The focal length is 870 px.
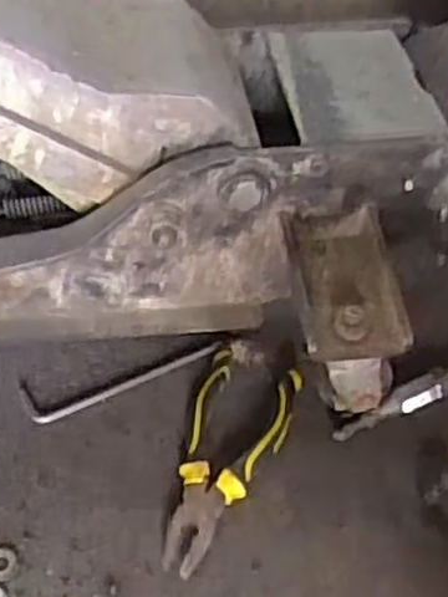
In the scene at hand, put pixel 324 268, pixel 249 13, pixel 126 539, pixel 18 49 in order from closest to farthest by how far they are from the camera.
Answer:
pixel 18 49, pixel 126 539, pixel 324 268, pixel 249 13

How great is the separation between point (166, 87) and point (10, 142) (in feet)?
0.385

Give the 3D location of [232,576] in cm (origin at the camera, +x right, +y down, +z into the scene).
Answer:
(0.5, 19.3, 61.3)

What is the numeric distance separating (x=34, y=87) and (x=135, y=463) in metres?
0.294

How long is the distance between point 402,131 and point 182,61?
6.71 inches

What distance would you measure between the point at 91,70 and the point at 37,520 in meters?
0.327

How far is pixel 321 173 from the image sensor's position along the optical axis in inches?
25.46

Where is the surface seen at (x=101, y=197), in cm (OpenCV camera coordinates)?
(-9.3, -7.7, 65.1)

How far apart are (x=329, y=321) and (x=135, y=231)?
162 mm

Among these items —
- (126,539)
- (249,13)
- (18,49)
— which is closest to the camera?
(18,49)

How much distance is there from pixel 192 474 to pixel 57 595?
0.128m

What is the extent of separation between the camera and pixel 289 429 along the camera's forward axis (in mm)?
690

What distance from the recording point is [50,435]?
67.5 centimetres

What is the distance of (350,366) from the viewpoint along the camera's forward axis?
64.3 cm

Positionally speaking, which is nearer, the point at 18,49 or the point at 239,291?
the point at 18,49

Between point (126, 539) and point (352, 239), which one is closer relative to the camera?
point (126, 539)

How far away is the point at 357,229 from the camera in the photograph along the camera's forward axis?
0.697 meters

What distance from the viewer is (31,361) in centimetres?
72.3

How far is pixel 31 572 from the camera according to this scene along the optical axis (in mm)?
601

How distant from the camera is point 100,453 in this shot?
2.206 feet

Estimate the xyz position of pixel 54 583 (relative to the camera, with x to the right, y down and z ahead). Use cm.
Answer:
(-11.8, 19.8, 59.8)

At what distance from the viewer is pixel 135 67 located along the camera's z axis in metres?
0.613

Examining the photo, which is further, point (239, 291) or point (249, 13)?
point (249, 13)
